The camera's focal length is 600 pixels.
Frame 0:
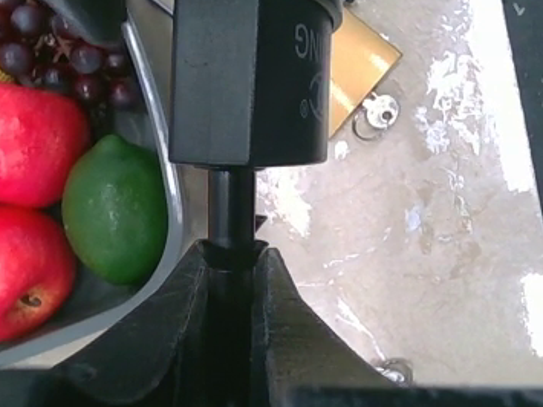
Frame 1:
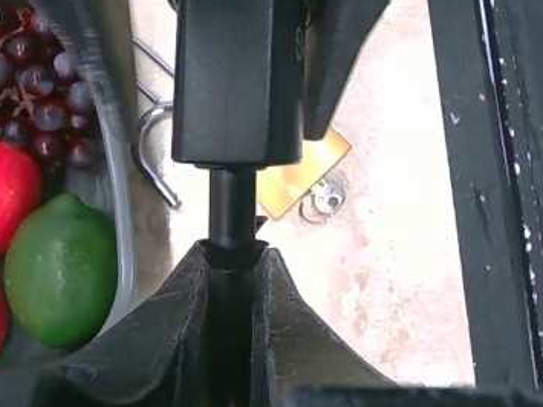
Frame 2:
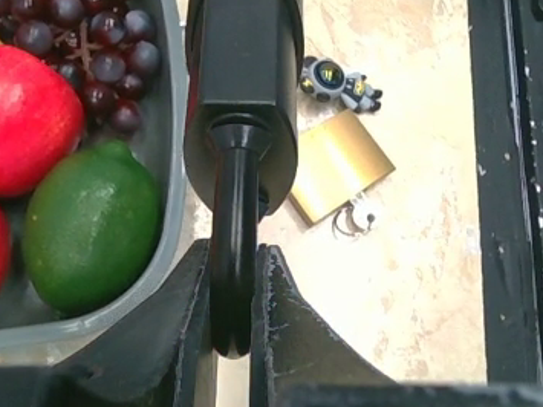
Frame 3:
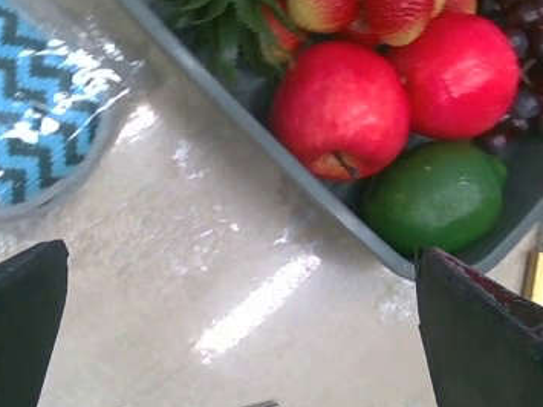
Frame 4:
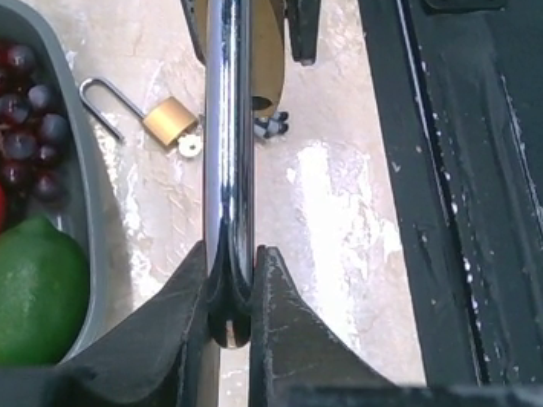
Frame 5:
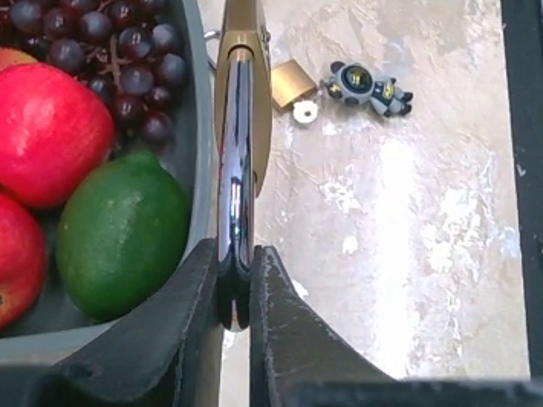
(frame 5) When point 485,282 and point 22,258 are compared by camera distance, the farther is point 485,282.
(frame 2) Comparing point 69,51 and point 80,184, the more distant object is point 69,51.
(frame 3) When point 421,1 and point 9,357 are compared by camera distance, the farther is point 421,1.
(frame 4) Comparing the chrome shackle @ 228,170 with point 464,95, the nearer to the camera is the chrome shackle @ 228,170.
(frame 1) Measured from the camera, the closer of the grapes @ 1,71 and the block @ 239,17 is the block.
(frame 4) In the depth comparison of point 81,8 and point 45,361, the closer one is point 45,361.
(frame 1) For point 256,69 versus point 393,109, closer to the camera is point 256,69.
